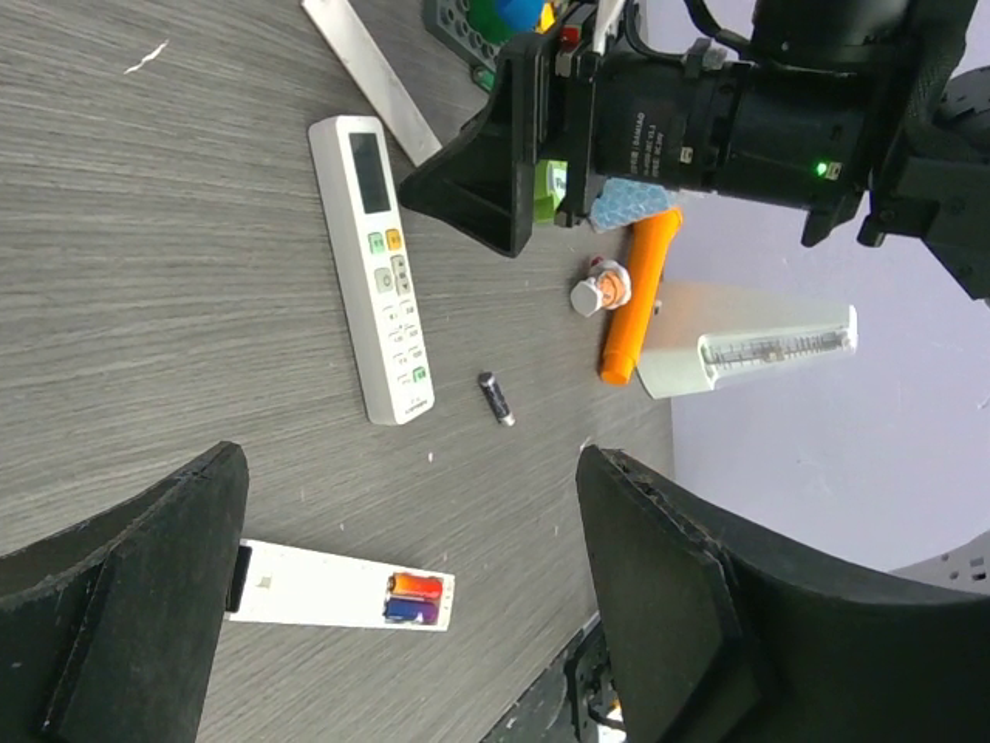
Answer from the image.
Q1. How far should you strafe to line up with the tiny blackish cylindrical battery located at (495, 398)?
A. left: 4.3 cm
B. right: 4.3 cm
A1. B

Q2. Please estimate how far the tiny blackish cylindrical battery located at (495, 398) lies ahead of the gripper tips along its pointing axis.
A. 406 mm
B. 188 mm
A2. B

